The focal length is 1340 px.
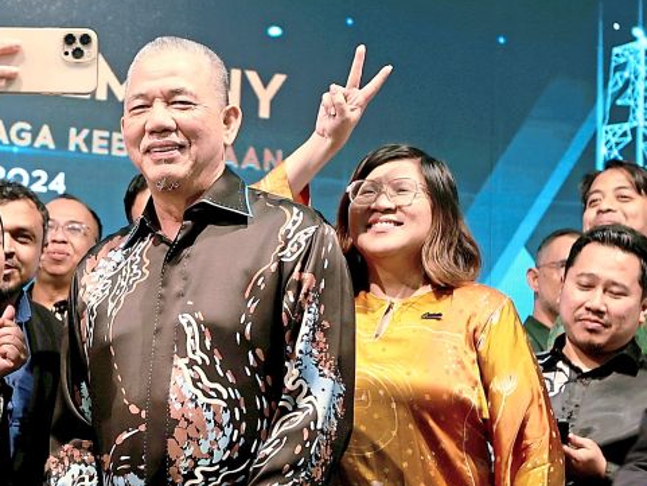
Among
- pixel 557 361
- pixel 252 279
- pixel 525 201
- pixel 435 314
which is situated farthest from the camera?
pixel 525 201

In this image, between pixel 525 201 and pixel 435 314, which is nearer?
pixel 435 314

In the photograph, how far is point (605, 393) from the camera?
3.27 m

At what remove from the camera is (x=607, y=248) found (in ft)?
10.9

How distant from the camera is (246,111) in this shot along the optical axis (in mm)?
5538

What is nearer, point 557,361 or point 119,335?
point 119,335

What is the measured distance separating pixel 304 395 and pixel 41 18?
3.61 m

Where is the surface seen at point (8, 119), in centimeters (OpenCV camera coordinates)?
(-126, -50, 528)

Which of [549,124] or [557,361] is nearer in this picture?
[557,361]

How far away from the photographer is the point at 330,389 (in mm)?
2164

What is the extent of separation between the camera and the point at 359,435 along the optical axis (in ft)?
8.62

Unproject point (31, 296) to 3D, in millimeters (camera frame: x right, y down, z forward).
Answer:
(-889, 163, 4019)

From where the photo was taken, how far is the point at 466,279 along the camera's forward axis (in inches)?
110

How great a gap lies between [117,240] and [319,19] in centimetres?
345

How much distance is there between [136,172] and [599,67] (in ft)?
7.08

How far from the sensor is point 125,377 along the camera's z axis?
223 cm

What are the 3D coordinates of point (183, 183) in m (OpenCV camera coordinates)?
(-0.24, -0.10, 2.32)

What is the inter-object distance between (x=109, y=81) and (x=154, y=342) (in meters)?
3.28

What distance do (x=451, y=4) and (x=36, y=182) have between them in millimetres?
1962

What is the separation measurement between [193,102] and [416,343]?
0.71 m

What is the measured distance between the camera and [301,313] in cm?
221

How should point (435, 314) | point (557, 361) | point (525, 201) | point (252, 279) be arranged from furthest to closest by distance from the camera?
point (525, 201) → point (557, 361) → point (435, 314) → point (252, 279)

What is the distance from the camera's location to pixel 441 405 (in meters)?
2.63
